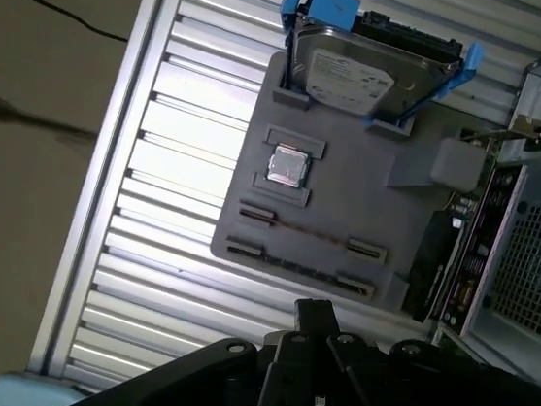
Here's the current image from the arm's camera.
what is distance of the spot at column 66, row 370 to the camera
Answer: 38.9 cm, roughly.
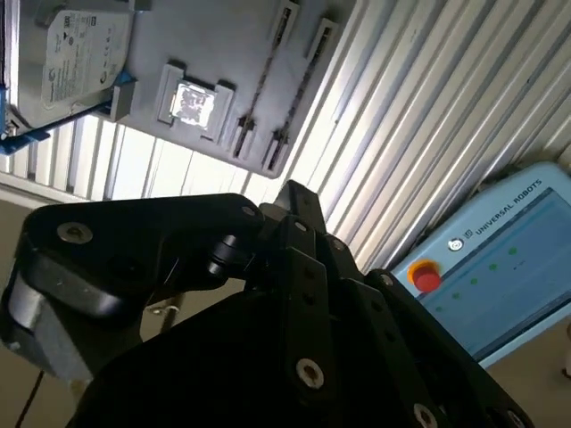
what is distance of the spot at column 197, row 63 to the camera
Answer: 31.8 cm, roughly.
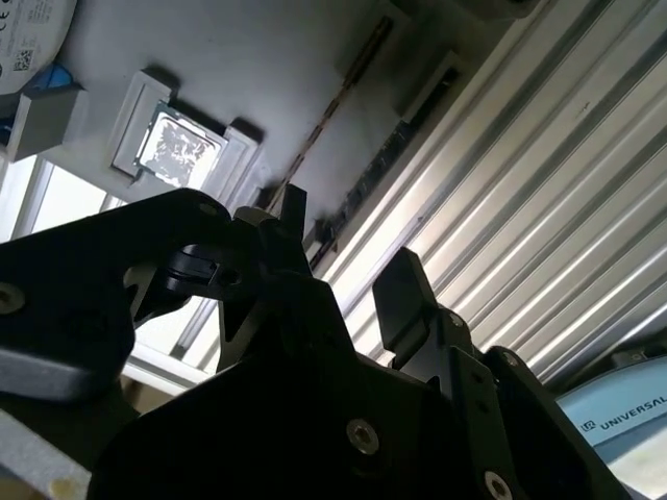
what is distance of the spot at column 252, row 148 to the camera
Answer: 20.8 cm, roughly.
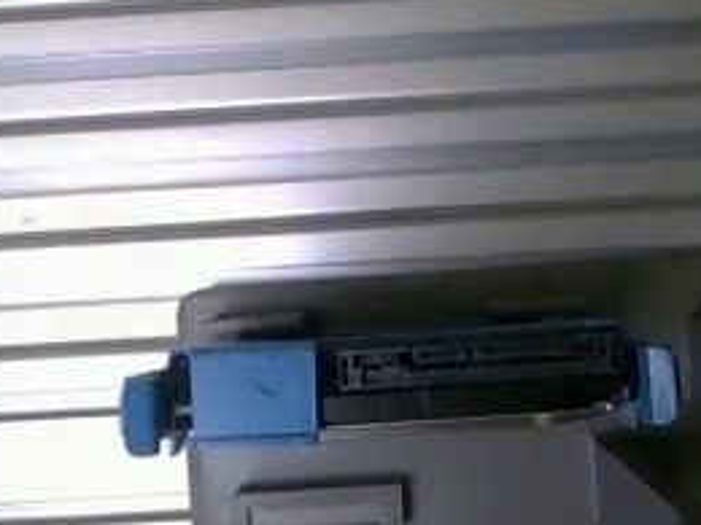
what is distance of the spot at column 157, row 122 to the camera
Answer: 38.0 cm, roughly.
